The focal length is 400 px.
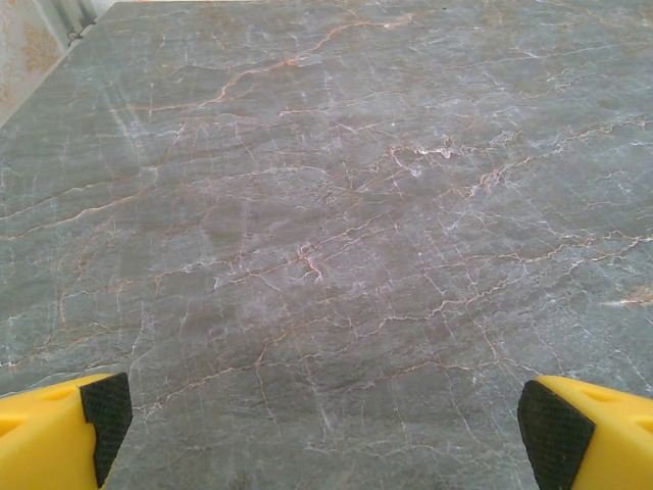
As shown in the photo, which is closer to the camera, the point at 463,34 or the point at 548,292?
the point at 548,292

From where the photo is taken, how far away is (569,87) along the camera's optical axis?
0.27 m

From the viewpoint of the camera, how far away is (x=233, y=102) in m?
0.28

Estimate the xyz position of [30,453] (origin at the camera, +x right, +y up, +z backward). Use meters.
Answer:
(-0.047, -0.033, -0.064)

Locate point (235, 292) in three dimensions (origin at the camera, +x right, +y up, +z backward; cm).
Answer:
(-4.0, -2.2, -18.7)

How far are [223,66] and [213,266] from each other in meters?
0.19

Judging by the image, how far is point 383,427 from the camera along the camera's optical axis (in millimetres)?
149

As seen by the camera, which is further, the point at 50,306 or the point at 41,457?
the point at 50,306

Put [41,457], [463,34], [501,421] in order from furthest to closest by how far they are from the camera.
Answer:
[463,34], [501,421], [41,457]

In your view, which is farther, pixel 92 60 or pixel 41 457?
pixel 92 60

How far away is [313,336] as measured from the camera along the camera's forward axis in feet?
0.56

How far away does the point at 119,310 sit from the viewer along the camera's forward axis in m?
0.18

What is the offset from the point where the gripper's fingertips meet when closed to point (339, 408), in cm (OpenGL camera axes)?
(0.6, -2.8, -6.0)

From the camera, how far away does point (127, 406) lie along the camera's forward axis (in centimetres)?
9.4

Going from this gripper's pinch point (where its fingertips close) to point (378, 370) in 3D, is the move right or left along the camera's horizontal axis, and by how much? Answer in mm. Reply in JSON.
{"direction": "right", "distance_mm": 22}

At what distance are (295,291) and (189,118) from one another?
15.7cm

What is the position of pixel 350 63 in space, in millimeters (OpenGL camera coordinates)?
(22, 139, -305)

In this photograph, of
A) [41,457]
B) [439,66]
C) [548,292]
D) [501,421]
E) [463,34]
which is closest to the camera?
[41,457]

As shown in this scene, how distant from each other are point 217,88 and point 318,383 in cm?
22.8

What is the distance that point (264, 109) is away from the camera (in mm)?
274

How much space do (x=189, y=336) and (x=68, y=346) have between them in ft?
0.17

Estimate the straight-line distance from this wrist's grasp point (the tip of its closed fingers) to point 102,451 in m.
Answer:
0.05

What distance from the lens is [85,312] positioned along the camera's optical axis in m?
0.18

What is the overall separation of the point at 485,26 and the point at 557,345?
28.2 cm

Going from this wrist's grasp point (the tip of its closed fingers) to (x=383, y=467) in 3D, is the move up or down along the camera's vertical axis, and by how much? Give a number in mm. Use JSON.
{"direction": "down", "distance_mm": 43}

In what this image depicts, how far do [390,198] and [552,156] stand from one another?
10.2cm

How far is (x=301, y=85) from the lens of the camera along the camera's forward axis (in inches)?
11.39
